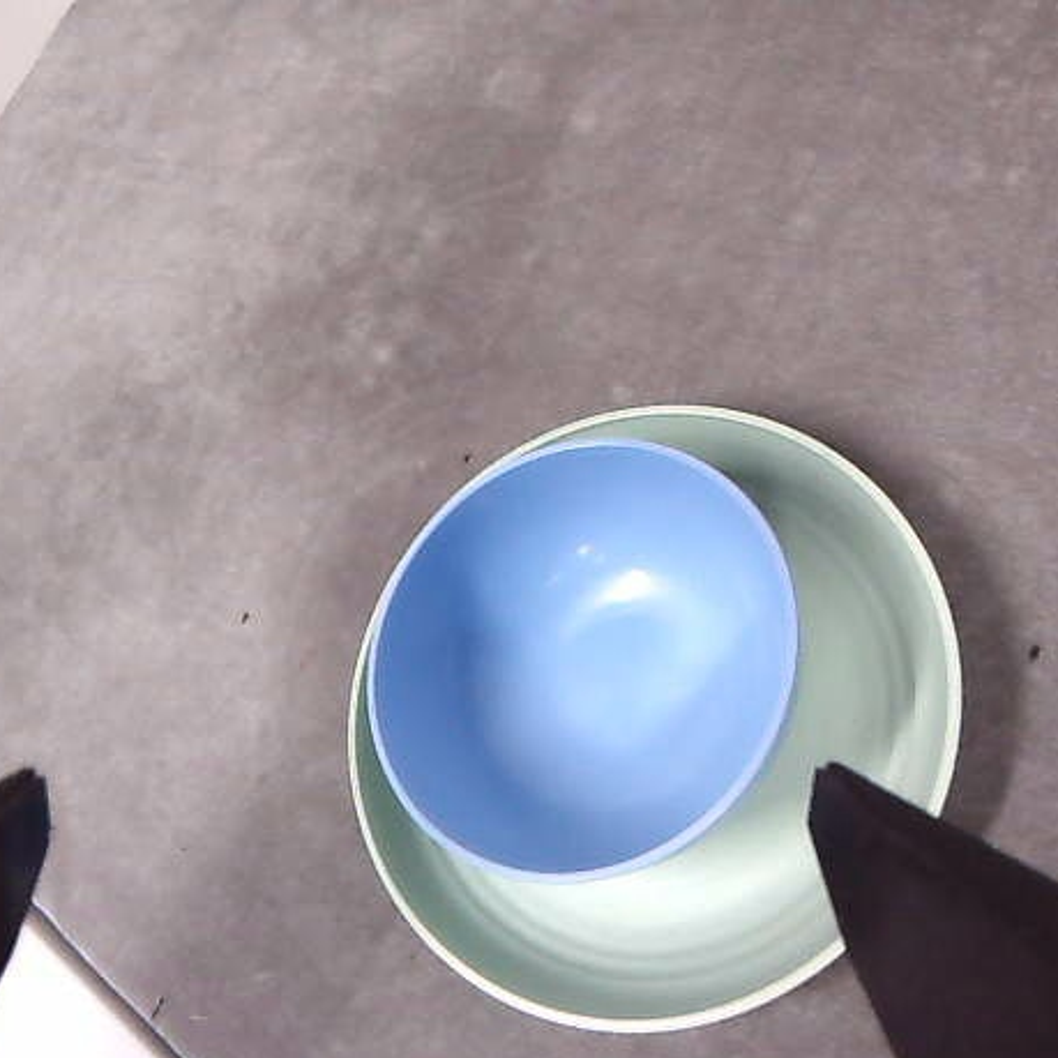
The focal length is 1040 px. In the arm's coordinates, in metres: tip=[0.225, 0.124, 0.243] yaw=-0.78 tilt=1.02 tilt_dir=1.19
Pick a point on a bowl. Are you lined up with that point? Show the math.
Bowl: at (584, 658)
Going straight down, the gripper lands at: (858, 1010)
Error right in the image ≈ -0.067 m
Error up in the image ≈ 0.116 m
Image right, in the arm's axes = (cos(yaw), sin(yaw)) = (cos(-0.78), sin(-0.78)) = (0.711, -0.703)
Image up, in the arm's axes = (-sin(yaw), cos(yaw)) = (0.703, 0.711)
Move = error right · image right + error up · image up = -0.067 · (0.711, -0.703) + 0.116 · (0.703, 0.711) = (0.034, 0.130) m
Goal = tip + move = (0.225, 0.124) + (0.034, 0.130) = (0.259, 0.254) m
Length of the move = √(0.034² + 0.130²) = 0.134 m
Lined up (within 0.02 m)? 0.134 ≥ 0.02, so no
